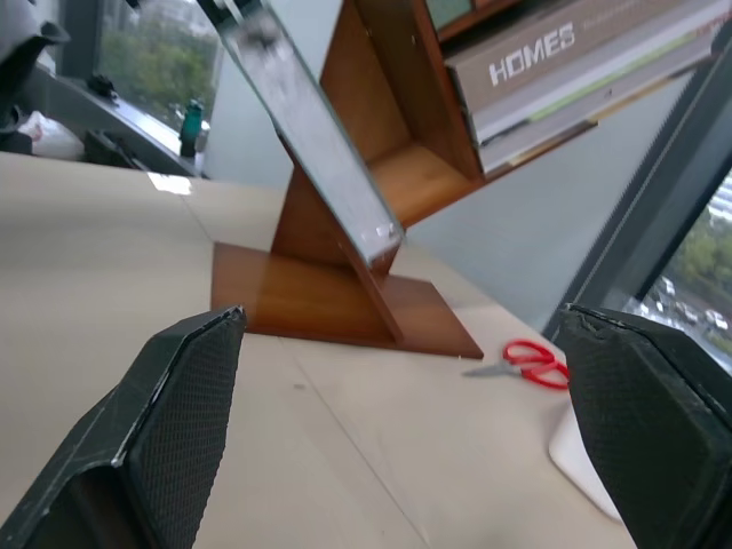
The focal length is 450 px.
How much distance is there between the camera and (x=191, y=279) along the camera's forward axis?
430 mm

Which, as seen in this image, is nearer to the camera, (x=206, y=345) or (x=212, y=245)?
(x=206, y=345)

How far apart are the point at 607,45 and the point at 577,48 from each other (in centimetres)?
2.9

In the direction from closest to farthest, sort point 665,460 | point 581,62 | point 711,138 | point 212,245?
point 665,460
point 581,62
point 212,245
point 711,138

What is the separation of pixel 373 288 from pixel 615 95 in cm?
27.6

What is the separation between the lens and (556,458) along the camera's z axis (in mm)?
371

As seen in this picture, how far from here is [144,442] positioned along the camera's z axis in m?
0.060

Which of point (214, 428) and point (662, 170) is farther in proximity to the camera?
point (662, 170)

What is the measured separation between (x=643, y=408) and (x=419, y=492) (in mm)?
265

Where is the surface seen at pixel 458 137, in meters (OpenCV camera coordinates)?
(0.085, -0.118, 0.388)

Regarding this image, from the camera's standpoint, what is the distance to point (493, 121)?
14.75 inches

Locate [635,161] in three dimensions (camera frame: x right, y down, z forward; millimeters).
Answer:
(444, -181, 717)

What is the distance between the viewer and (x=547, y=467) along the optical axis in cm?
37.0

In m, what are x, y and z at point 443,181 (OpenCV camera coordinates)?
(0.084, -0.092, 0.448)

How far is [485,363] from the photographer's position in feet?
1.620

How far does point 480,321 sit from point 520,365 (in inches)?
3.51

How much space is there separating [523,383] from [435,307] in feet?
0.467

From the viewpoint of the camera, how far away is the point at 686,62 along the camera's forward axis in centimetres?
39.5

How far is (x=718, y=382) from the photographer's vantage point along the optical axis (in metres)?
0.065

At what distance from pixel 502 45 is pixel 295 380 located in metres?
0.305

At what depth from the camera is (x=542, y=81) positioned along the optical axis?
367mm

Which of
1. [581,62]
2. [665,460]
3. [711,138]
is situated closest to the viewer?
[665,460]

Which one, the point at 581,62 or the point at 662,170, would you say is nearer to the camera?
the point at 581,62
